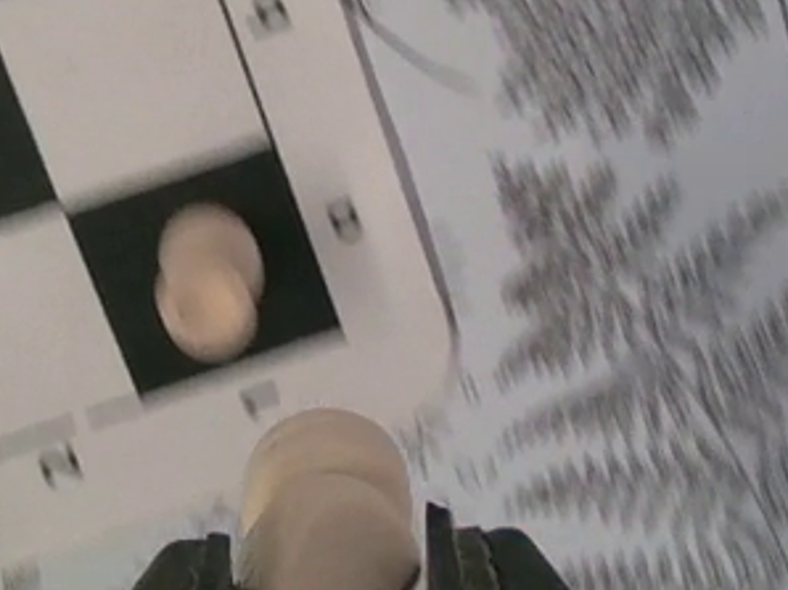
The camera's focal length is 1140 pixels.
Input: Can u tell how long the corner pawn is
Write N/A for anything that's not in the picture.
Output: 27mm.
